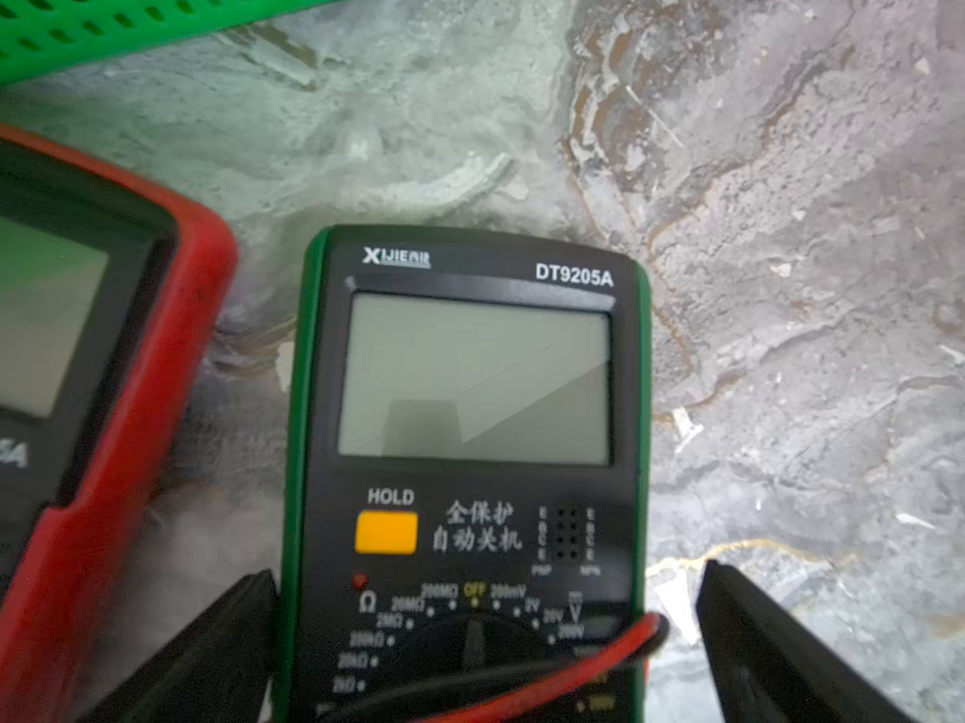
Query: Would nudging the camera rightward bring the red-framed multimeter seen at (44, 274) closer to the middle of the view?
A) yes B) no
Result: B
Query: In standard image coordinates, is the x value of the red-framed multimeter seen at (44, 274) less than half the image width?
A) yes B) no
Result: A
